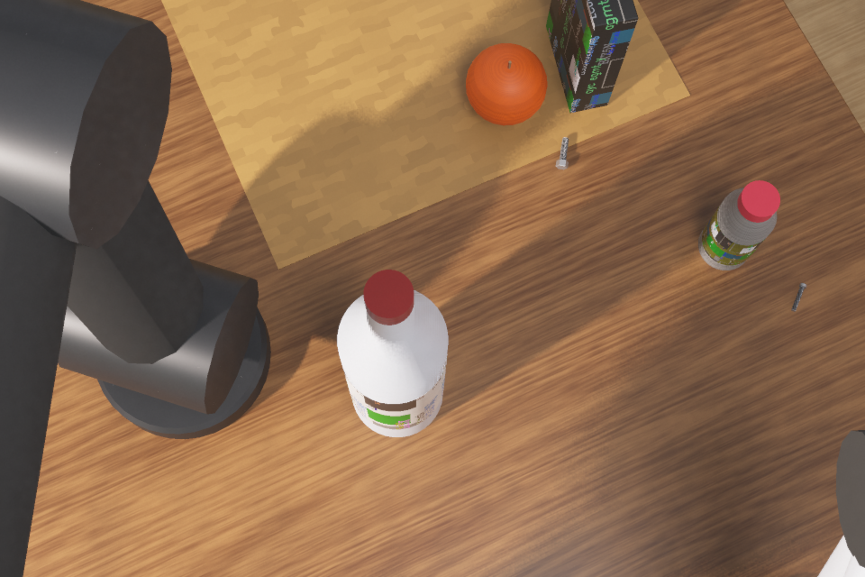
Q: How much farther from the camera is the box seen at <589, 47> than the point at <102, 104>? A rough figure will do.
A: About 44 centimetres.
Q: the depth at the bolt seen at <563, 155>? A rough figure will do.
A: About 105 centimetres.
Q: Is the bottle seen at <740, 225> nearer the camera than the point at <94, 0>, or is it the reverse?
A: The bottle seen at <740, 225>.
Q: Tell me how far it is between the bottle seen at <740, 225> and the box seen at <589, 47>. A rough figure will do.
A: About 18 centimetres.
Q: For the log: distance between the point at <496, 87> and the bolt seen at <563, 155>? A rough figure will do.
A: About 9 centimetres.
Q: Please compute the straight-line distance between the point at <102, 104> and the point at <108, 407>. A rough figure will do.
A: About 53 centimetres.
Q: What distance is the point at <713, 297> from the camera at? A rough figure will do.
A: About 103 centimetres.
